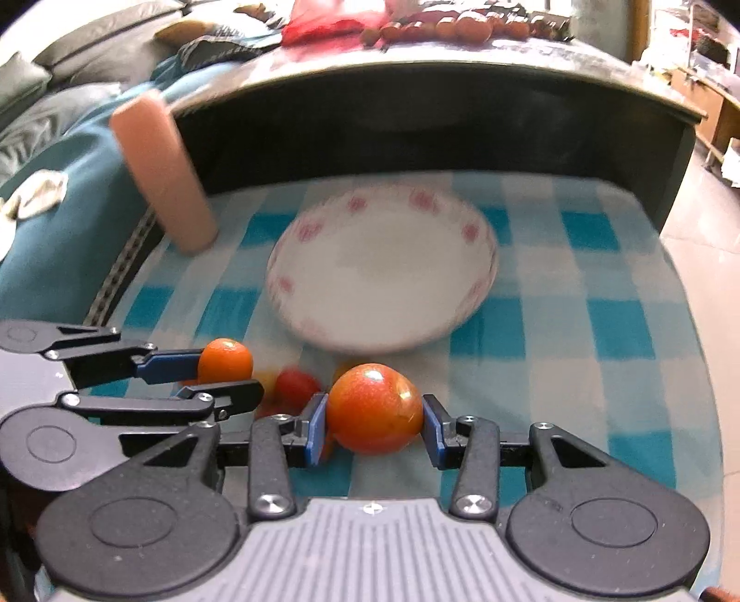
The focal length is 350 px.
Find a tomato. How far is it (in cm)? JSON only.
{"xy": [373, 408], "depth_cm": 12.1}
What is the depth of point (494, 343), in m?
0.23
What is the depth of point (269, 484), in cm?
6.3
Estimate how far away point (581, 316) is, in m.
0.23
